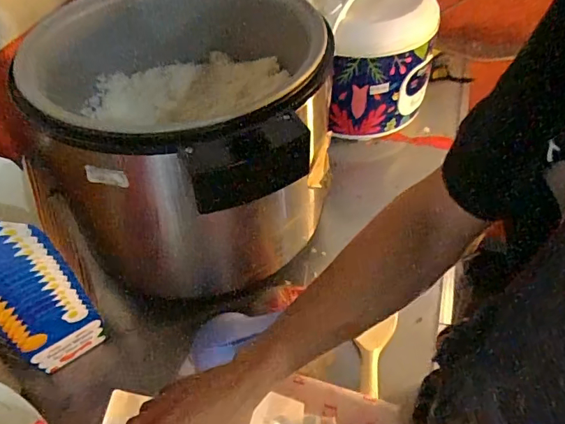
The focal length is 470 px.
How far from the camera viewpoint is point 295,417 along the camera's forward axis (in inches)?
20.14

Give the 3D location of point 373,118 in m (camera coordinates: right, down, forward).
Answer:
(0.159, -0.164, 0.826)

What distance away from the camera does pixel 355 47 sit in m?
0.734

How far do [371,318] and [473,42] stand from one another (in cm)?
81.9

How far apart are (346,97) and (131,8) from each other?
1.187 feet

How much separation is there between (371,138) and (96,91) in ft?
1.560

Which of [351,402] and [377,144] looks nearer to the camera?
[351,402]

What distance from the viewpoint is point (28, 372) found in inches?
22.60

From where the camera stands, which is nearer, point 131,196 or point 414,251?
point 414,251

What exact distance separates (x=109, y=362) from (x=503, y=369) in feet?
1.667

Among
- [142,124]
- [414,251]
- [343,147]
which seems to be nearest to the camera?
[414,251]

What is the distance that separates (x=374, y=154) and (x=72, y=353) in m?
0.603

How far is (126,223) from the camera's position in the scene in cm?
58.1

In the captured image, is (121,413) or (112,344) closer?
(121,413)

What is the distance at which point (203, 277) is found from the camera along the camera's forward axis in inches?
24.29

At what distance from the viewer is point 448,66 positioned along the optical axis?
102.8 cm

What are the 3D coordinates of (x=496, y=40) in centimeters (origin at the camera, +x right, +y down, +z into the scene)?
(45.5, -36.6, 101.8)

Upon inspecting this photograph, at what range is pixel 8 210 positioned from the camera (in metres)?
0.530

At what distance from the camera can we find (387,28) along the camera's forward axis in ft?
2.456

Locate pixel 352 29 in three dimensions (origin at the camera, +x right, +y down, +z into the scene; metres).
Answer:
(0.107, -0.281, 0.726)

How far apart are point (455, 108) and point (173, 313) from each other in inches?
28.07

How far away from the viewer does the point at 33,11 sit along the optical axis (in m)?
0.754

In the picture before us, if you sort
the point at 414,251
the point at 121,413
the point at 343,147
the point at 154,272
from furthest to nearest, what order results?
1. the point at 343,147
2. the point at 154,272
3. the point at 121,413
4. the point at 414,251
